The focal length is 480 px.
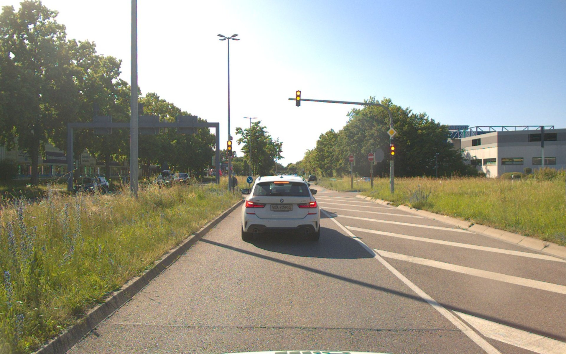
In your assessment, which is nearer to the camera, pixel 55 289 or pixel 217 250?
pixel 55 289

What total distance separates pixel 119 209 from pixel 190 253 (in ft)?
12.0

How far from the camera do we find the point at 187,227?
11.1 m

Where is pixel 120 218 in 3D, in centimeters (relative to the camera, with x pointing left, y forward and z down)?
(360, 1024, 91)

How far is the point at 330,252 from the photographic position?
998cm

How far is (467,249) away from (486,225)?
3.99m

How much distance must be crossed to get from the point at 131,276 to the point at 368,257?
438 centimetres

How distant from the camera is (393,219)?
55.3 feet

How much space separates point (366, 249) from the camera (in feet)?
32.1

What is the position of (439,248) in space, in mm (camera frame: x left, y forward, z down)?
(-3279, 10253, 1520)

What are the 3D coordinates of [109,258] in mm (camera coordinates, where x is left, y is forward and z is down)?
(2559, 6849, 1158)

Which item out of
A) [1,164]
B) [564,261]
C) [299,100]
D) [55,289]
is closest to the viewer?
[55,289]

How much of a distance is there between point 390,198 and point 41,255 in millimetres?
21507

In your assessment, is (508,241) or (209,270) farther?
(508,241)

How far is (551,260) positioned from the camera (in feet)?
28.9

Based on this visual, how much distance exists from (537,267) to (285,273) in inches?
173

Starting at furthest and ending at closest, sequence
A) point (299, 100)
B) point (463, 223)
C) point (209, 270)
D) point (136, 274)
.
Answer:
1. point (299, 100)
2. point (463, 223)
3. point (209, 270)
4. point (136, 274)

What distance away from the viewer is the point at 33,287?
16.2ft

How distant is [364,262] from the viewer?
8416 mm

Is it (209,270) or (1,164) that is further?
(1,164)

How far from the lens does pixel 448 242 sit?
11.2 metres

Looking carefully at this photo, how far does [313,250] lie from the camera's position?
9.71m

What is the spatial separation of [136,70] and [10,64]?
1074 inches
